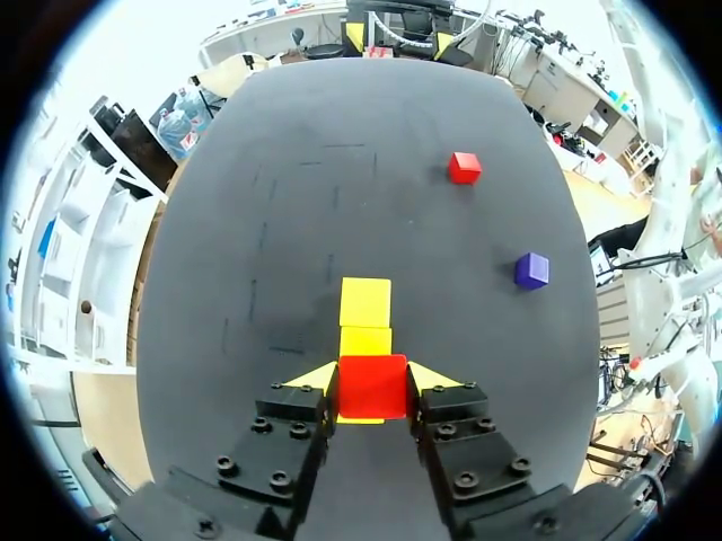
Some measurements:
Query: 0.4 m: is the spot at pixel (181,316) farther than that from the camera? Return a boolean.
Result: false
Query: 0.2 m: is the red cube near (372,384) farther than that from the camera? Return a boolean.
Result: false
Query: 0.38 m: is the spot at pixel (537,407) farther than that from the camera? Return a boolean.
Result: false
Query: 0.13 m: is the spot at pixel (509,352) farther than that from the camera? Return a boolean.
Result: true
